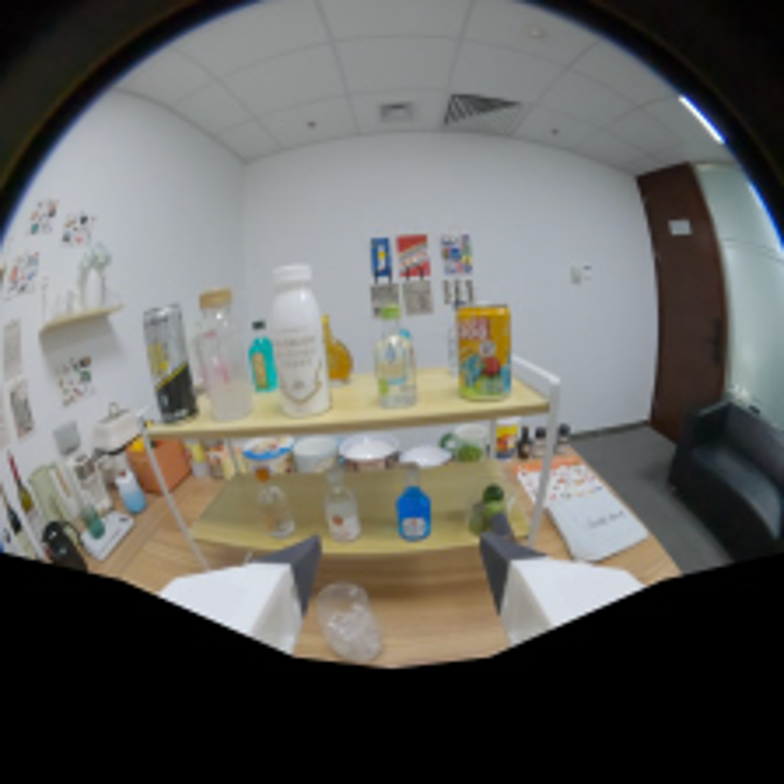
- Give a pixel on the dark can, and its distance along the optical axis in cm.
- (169,362), 28 cm
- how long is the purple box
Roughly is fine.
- I'd need a view that shows the purple box, and this one doesn't.
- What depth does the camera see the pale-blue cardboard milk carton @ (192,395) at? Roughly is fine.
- I can't find the pale-blue cardboard milk carton in this picture.
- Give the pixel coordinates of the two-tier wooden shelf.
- (376,414)
